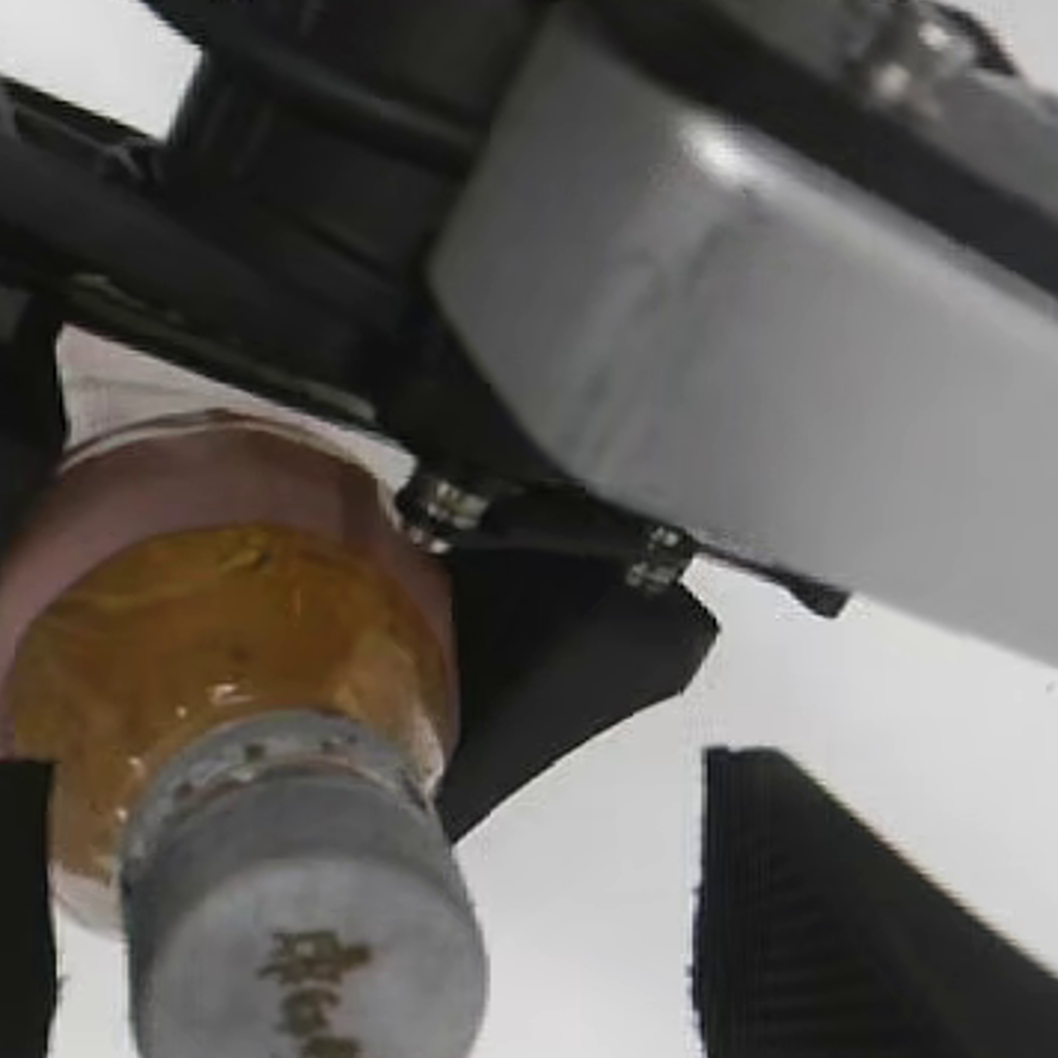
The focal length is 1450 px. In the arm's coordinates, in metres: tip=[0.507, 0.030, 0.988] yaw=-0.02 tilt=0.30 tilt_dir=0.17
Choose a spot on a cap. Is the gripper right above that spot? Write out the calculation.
Cap: pixel (310, 982)
Where the gripper would land: (388, 871)
Error right in the picture ≈ -0.008 m
Error up in the picture ≈ -0.005 m
Picture right, in the arm's axes = (cos(yaw), sin(yaw)) = (cos(-0.02), sin(-0.02)) = (1.000, -0.020)
Picture up, in the arm's axes = (-sin(yaw), cos(yaw)) = (0.020, 1.000)
Move = error right × picture right + error up × picture up = -0.008 × (1.000, -0.020) + (-0.005) × (0.020, 1.000) = (-0.008, -0.005) m
Goal = tip + move = (0.507, 0.030) + (-0.008, -0.005) = (0.499, 0.025) m
Distance to move = √((-0.008)² + (-0.005)²) = 0.009 m
Lined up (within 0.02 m)? 0.009 < 0.02, so yes
